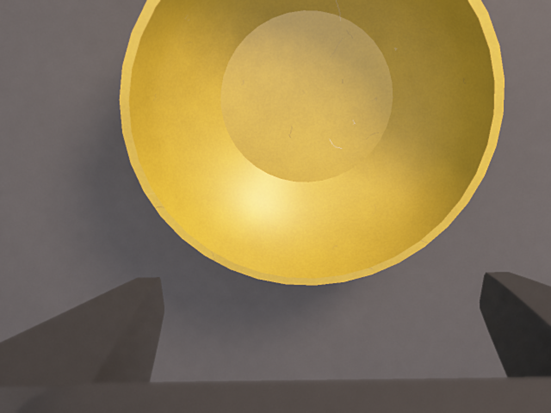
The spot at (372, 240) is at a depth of 193 millimeters.
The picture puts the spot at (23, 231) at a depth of 223 millimeters.
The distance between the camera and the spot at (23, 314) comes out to 241 millimeters.
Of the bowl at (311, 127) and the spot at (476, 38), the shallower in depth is the spot at (476, 38).
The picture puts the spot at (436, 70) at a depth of 178 millimeters.
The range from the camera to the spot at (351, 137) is 200 millimeters.
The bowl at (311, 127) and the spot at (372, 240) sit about 49 millimeters from each other.
